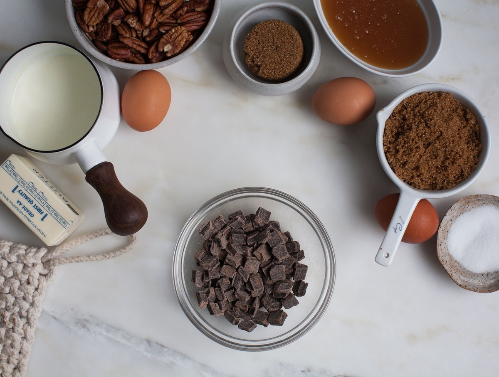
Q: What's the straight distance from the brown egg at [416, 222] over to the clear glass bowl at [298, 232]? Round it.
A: Roughly 10 cm in a straight line.
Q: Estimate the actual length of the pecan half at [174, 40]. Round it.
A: It measures roughly 3 cm.
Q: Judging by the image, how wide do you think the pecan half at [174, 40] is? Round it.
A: About 2 cm.
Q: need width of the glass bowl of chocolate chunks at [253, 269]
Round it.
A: Approximately 14 cm.
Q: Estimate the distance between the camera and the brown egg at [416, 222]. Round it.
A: Around 43 cm.
